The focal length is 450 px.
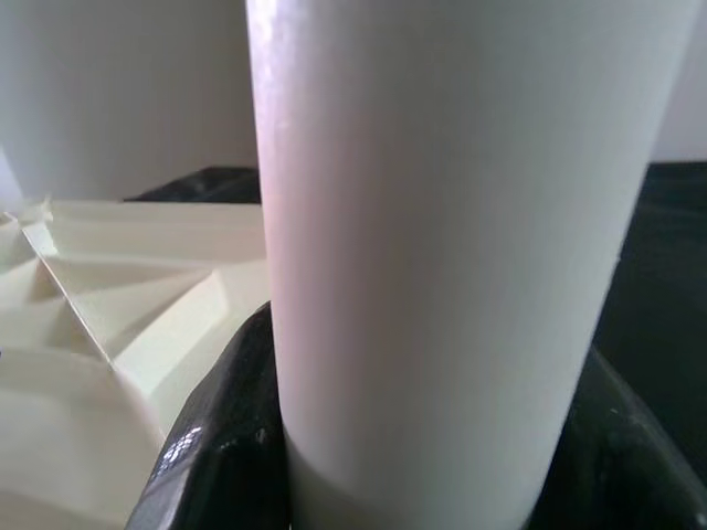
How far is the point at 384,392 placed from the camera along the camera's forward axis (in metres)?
0.051

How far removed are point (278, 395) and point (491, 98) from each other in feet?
0.148

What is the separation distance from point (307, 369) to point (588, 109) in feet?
0.134

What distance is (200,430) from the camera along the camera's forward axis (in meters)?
0.056

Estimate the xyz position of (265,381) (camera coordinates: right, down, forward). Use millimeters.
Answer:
(-12, 17, 62)

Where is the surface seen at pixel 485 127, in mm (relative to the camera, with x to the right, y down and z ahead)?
(13, -13, 43)

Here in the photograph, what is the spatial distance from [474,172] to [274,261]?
26mm

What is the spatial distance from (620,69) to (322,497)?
2.34 inches

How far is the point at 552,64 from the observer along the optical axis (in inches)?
1.60

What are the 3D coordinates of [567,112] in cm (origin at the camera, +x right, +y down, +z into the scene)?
(2.1, -1.4, 4.3)

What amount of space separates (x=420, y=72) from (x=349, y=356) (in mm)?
31

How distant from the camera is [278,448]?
0.059 m

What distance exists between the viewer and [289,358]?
5.5 centimetres

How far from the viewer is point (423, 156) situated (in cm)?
4.5

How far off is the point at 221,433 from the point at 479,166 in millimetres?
44

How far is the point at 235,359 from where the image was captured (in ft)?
0.216

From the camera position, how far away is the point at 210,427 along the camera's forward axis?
0.056 m

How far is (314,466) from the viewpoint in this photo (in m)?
0.057
